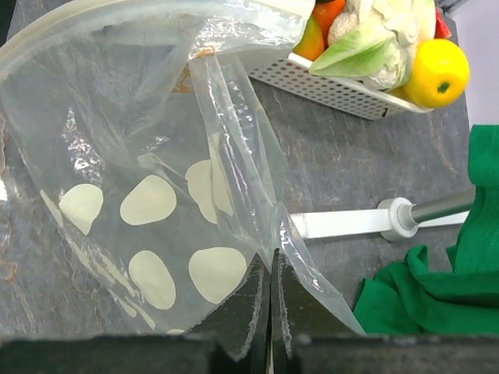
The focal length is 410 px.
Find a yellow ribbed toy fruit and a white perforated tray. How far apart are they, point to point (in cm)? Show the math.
Yellow ribbed toy fruit: pixel (440, 68), depth ~ 46.0 cm
White perforated tray: pixel (342, 94), depth ~ 48.8 cm
Difference across the image ~ 11.1 cm
Depth difference = 48.8 - 46.0 = 2.8 cm
Total distance = sqrt(difference across the image**2 + depth difference**2) = sqrt(11.1**2 + 2.8**2) = 11.4 cm
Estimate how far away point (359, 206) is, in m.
0.536
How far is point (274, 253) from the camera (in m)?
0.144
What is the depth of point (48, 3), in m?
0.371
